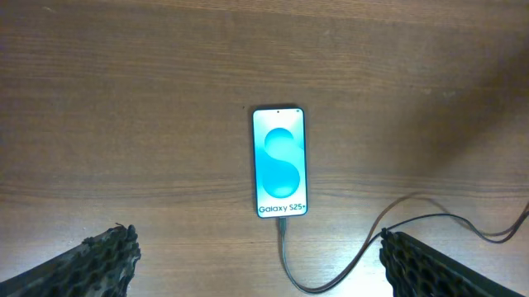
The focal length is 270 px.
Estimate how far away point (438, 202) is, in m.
0.433
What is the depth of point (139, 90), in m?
0.370
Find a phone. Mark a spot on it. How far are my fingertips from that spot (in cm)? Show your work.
Where the fingertips would meet: at (262, 244), depth ~ 9.5 cm
Phone: at (279, 156), depth ~ 38.9 cm
Forward = object depth - fingertip depth = 38.9 - 9.5 = 29.4 cm
Right of the fingertips ~ 2.2 cm
Down from the fingertips ~ -2.3 cm
Total distance = sqrt(forward**2 + right**2 + down**2) = sqrt(29.4**2 + 2.2**2 + (-2.3)**2) = 29.6 cm
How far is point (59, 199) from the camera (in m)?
0.366
